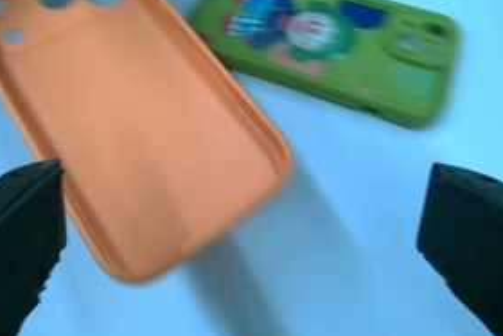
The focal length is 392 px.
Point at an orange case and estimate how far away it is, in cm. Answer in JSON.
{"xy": [128, 119], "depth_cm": 15.6}
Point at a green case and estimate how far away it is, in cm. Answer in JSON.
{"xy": [334, 33], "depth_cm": 22.6}
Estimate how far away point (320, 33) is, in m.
0.226
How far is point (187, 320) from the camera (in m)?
0.173
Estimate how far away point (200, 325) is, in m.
0.172
